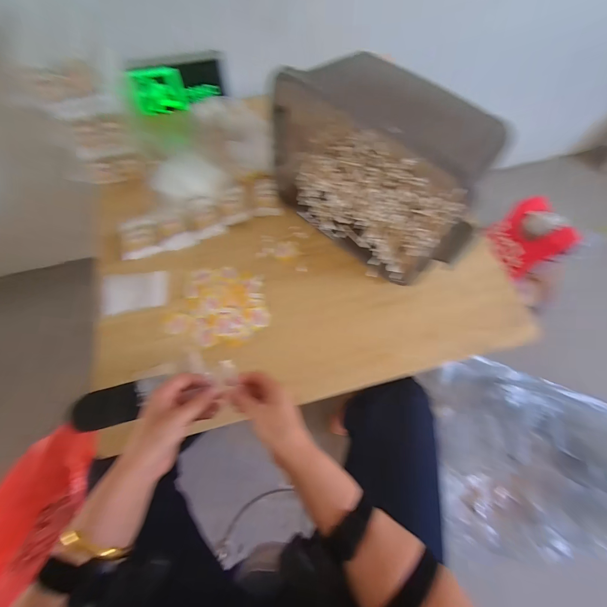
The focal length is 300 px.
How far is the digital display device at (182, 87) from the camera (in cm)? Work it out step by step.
Endpoints: (129, 91), (223, 76)
True span ≈ 22.4 cm
Apparent span = √((223 - 129)² + (91 - 76)²) = 95 px
Distance = focal length · true span / apparent span = 300 · 22.4 / 95 = 70.7 cm
